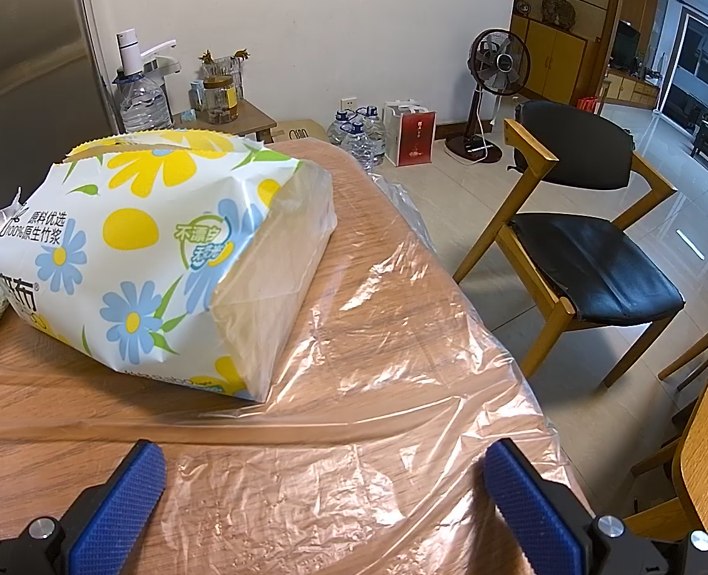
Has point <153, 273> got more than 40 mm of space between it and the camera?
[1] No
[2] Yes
2
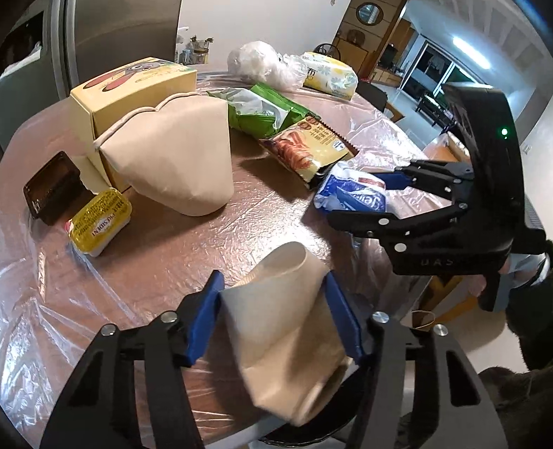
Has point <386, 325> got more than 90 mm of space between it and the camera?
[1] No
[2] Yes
1
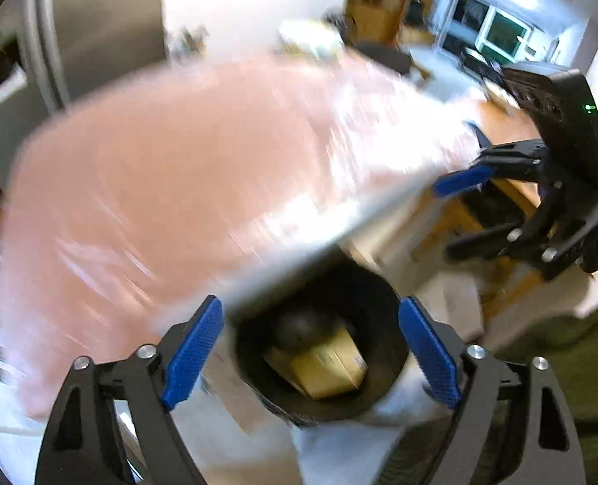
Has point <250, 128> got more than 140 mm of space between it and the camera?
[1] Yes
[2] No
1
